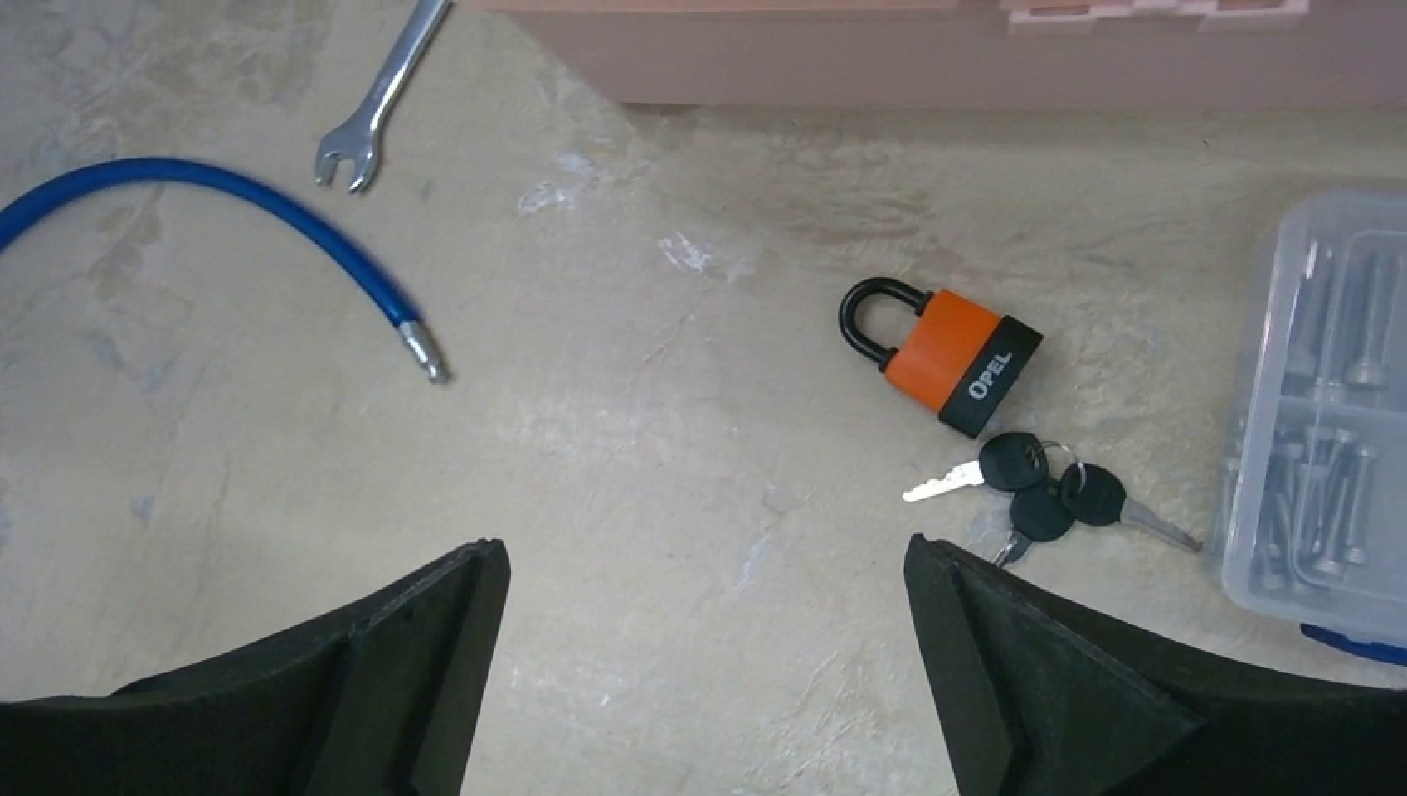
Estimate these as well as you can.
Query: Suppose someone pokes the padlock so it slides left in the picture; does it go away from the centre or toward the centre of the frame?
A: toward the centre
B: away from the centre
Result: A: toward the centre
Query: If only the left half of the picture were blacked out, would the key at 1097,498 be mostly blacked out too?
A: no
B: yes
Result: A: no
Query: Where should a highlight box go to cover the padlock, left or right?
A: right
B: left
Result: A: right
